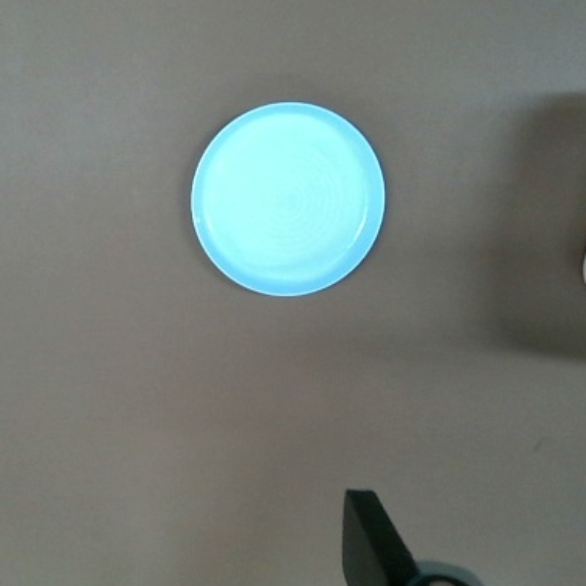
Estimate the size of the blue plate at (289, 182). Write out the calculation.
Actual size ≈ 18.5 cm
Edge pixels: (287, 103), (287, 295)
Size in the image = 295 - 103 = 192 px
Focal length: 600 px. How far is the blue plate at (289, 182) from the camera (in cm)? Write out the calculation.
Depth = focal length × actual size / size in the image = 600 × 18.5 / 192 = 57.8 cm
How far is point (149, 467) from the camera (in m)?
0.667
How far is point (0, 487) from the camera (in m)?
0.685
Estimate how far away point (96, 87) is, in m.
0.589
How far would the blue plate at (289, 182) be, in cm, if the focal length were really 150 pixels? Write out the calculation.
Depth = focal length × actual size / size in the image = 150 × 18.5 / 192 = 14.5 cm
